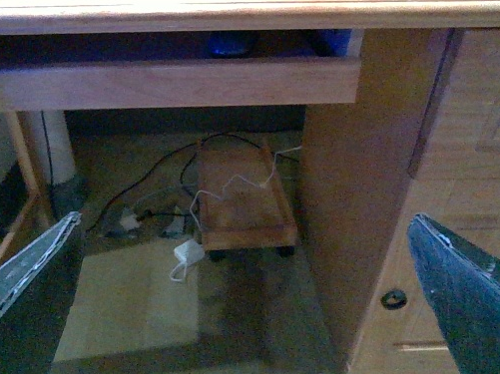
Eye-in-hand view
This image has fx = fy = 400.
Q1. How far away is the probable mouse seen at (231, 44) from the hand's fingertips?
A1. 328 mm.

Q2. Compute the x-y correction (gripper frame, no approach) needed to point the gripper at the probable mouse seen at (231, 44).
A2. Right 11 mm / down 49 mm.

